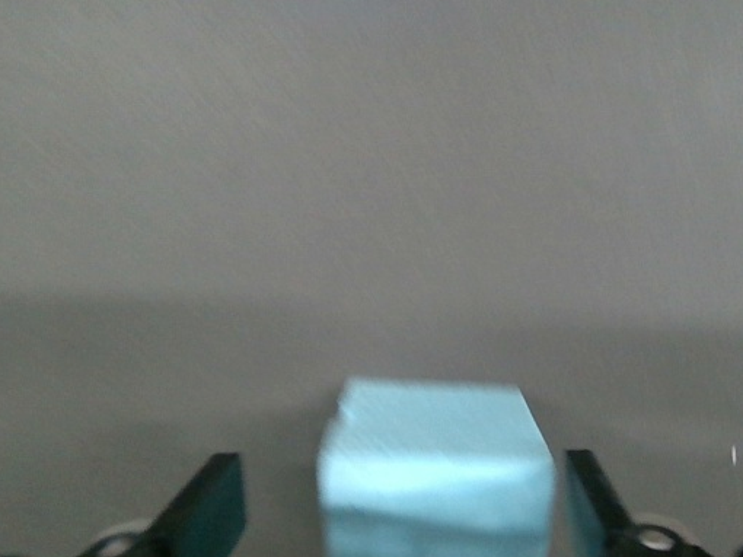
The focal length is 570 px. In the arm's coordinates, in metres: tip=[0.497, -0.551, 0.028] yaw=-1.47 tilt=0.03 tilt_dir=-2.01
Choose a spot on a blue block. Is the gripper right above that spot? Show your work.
Blue block: pixel (434, 496)
Where the gripper would land: (406, 489)
Gap right in the image ≈ 0.009 m
Gap up in the image ≈ 0.009 m
Image right, in the arm's axes = (cos(yaw), sin(yaw)) = (cos(-1.47), sin(-1.47)) = (0.101, -0.995)
Image up, in the arm's axes = (-sin(yaw), cos(yaw)) = (0.995, 0.101)
Move = gap right × image right + gap up × image up = 0.009 × (0.101, -0.995) + 0.009 × (0.995, 0.101) = (0.010, -0.008) m
Target = tip + move = (0.497, -0.551) + (0.010, -0.008) = (0.507, -0.559) m
Distance to move = √(0.010² + (-0.008)²) = 0.013 m
Lined up (within 0.02 m)? 0.013 < 0.02, so yes
